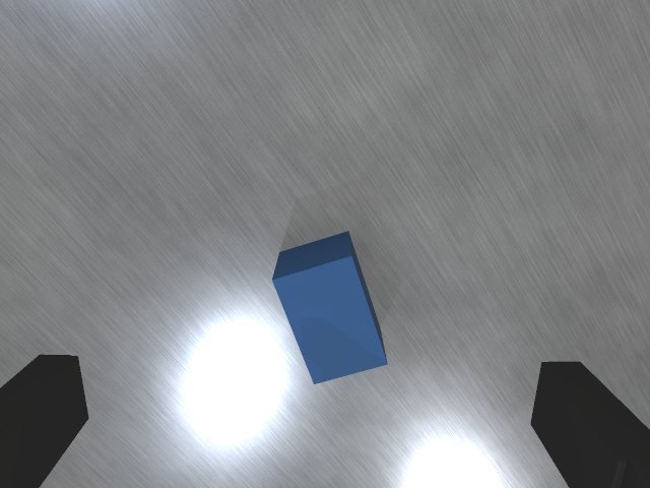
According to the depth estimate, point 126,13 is 207 mm from the camera.
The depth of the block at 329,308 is 217 mm.
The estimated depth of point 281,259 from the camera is 233 mm.
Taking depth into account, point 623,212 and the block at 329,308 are 156 mm apart.
